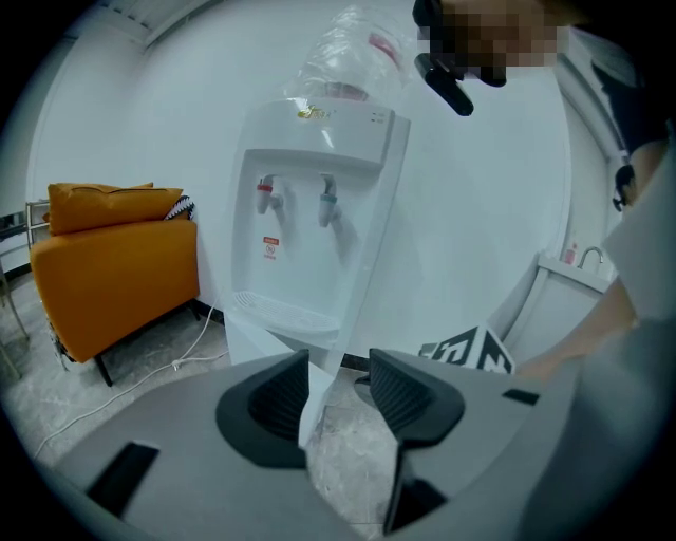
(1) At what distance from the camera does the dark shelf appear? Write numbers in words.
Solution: not in frame
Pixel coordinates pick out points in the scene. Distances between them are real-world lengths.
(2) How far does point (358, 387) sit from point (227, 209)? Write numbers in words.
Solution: thirty-eight centimetres
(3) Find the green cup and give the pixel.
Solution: not in the image
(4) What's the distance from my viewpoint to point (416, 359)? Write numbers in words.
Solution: eight centimetres
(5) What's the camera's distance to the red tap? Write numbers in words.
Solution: twenty-two centimetres
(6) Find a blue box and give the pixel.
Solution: not in frame
